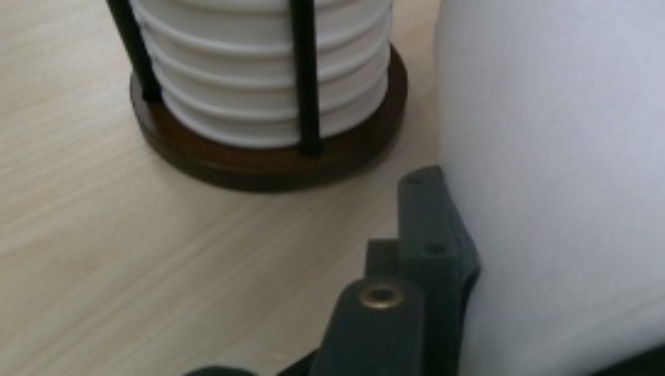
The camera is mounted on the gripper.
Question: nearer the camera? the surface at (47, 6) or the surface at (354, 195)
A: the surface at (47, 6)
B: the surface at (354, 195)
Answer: B

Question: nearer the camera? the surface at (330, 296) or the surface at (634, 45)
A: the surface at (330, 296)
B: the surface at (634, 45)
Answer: B

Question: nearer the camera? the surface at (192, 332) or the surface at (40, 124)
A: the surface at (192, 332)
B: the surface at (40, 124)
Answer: A

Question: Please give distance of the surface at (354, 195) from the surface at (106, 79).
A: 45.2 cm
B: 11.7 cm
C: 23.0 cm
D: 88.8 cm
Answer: B

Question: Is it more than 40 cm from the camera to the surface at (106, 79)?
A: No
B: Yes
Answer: A

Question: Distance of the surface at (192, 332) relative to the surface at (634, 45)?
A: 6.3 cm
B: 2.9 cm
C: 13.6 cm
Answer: C

